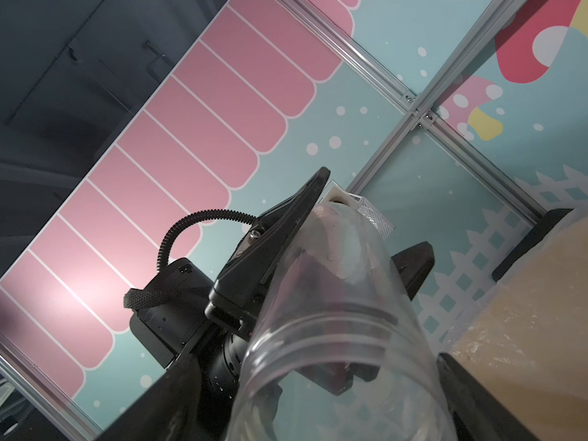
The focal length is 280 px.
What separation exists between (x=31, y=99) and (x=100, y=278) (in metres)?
2.585

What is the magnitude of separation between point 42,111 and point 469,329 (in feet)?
11.039

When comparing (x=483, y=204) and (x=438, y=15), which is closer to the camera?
(x=438, y=15)

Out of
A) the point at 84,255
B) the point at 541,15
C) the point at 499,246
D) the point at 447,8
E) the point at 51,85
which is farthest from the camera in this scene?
the point at 51,85

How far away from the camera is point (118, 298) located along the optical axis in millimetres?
704

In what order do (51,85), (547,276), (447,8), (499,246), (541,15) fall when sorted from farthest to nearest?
(51,85) → (499,246) → (447,8) → (541,15) → (547,276)

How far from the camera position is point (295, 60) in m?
0.667

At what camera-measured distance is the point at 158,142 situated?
70.1cm

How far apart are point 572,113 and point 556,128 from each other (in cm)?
3.9

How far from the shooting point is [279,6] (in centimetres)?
67.2

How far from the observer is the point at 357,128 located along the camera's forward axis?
64.9 centimetres

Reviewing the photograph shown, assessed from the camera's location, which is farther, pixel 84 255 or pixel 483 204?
pixel 84 255

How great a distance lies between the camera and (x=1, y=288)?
734mm

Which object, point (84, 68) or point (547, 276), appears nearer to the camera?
point (547, 276)

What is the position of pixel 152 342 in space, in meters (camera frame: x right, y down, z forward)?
(-0.117, 0.095, 0.245)

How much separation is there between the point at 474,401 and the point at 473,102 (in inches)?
22.86

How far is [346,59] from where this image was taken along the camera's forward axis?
646mm

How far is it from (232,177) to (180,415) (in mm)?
622

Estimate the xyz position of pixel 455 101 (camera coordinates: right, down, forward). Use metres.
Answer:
(0.328, -0.224, 0.533)

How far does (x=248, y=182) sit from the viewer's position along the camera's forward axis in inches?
26.63

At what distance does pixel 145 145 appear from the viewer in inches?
27.74

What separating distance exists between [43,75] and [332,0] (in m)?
2.818

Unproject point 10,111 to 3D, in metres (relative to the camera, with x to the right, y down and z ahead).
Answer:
(-2.198, -0.795, 2.355)
